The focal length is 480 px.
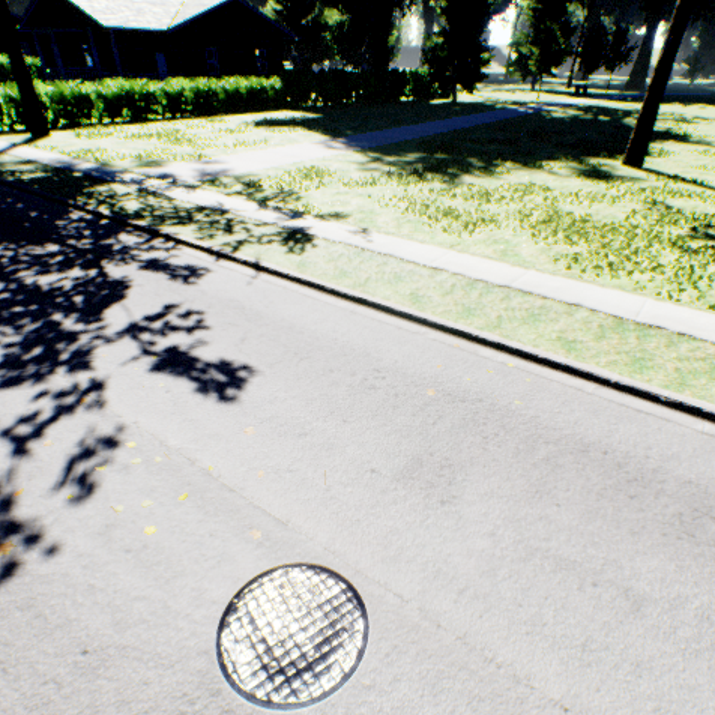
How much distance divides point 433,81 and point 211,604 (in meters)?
50.9

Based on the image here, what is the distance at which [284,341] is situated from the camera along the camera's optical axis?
742cm

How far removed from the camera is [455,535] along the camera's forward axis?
14.0 feet

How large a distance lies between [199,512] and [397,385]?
3.02 meters

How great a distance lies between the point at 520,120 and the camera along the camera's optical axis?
35.3 m

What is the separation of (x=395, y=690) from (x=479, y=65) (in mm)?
52646

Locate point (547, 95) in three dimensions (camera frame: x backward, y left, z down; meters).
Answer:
(-60.75, -23.03, -31.33)

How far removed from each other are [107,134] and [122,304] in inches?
825

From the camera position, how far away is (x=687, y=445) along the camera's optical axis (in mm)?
5423

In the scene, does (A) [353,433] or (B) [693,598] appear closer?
(B) [693,598]

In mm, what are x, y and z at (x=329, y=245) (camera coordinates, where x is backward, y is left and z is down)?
(-11005, 607, -2438)

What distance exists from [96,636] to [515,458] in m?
4.20

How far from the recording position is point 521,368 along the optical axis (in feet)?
22.5

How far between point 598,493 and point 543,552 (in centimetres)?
108

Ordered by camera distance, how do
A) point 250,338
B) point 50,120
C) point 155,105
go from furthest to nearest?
point 155,105
point 50,120
point 250,338

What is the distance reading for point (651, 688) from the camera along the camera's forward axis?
3133mm

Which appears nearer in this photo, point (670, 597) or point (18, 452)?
point (670, 597)

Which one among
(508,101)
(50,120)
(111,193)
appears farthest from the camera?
(508,101)

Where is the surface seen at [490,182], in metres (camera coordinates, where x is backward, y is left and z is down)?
(-17.53, -4.72, -6.10)

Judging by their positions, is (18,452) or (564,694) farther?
(18,452)

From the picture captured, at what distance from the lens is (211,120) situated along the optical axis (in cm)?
3061

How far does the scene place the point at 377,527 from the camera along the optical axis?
171 inches

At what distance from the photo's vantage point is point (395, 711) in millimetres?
3021
